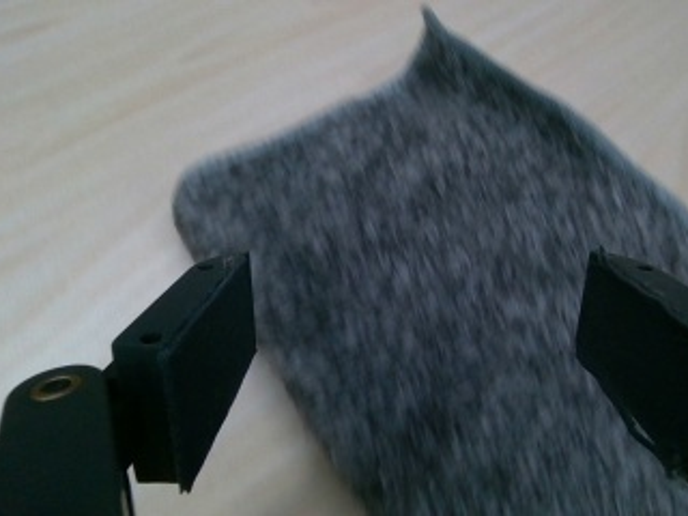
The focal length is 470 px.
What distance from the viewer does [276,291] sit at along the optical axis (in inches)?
6.53

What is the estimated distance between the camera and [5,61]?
0.706 feet

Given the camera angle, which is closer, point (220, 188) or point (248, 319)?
point (248, 319)

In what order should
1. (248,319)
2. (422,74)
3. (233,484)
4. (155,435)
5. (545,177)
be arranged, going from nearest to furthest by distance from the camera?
(155,435), (248,319), (233,484), (545,177), (422,74)

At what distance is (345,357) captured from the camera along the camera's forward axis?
156 mm

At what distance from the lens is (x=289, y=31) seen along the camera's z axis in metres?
0.229

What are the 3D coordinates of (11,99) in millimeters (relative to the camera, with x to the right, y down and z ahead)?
(-139, -66, 205)

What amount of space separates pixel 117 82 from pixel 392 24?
132mm

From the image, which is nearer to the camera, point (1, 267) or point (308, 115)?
point (1, 267)

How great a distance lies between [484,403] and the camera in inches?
5.87

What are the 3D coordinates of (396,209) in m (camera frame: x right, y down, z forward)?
(0.021, -0.019, 0.180)

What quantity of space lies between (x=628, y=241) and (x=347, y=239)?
11.3 centimetres

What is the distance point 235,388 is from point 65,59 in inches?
7.77

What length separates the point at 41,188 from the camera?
0.185 m

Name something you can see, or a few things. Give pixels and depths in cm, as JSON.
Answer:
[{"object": "cloth", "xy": [461, 280], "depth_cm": 16.8}]

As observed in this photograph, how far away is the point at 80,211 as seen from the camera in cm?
18.1

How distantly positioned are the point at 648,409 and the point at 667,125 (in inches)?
7.34

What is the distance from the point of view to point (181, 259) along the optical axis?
0.172 meters
